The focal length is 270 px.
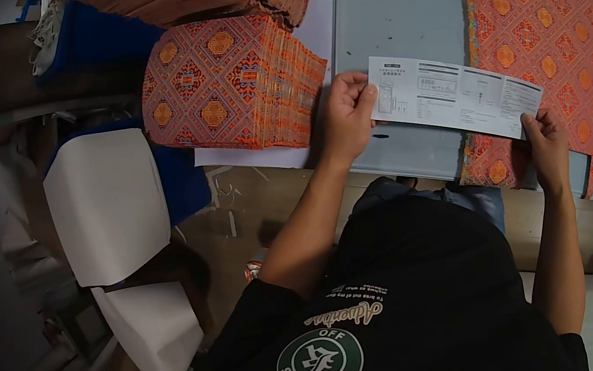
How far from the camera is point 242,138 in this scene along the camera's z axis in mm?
318

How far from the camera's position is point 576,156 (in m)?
0.30

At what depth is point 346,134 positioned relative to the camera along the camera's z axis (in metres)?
0.38

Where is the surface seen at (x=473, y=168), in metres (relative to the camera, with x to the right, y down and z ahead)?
(0.288, -0.033, 0.377)

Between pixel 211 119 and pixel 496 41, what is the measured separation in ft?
1.51

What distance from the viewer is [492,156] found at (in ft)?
1.18

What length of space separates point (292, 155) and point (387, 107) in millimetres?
203

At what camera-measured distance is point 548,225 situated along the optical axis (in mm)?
275

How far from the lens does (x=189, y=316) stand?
55.73 inches

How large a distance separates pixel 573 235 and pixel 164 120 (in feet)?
2.07

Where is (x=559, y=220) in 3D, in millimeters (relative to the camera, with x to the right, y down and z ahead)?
(380, 42, 254)

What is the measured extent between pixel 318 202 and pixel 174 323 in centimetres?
142.1

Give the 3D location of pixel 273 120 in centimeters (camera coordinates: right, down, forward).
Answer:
(-3.1, -8.4, 34.7)

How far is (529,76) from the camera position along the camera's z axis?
0.995 feet

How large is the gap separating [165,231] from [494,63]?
1364 millimetres

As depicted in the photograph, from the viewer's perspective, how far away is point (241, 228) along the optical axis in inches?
67.71

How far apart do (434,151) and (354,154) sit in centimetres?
14.5

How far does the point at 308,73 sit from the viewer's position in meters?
0.41
